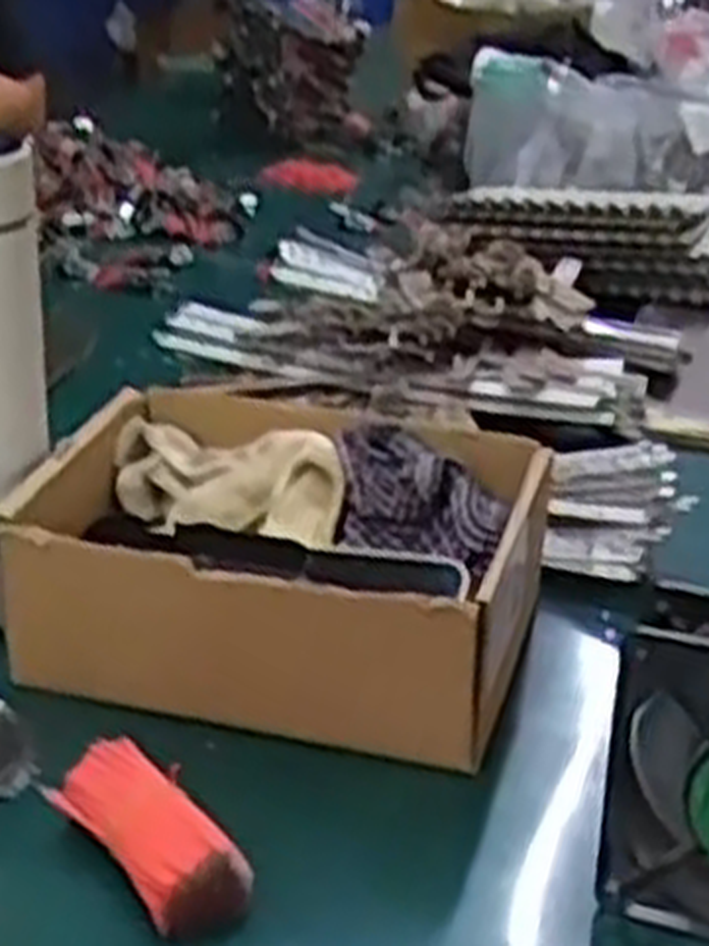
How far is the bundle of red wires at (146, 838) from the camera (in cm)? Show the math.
Edge pixels: (86, 748), (235, 925)
Real size ≈ 8.5 cm
Size in the image = √((235 - 86)² + (925 - 748)²) = 231 px
Focal length ≈ 1530 px
Depth = focal length · real size / size in the image = 1530 · 8.5 / 231 = 56.3 cm
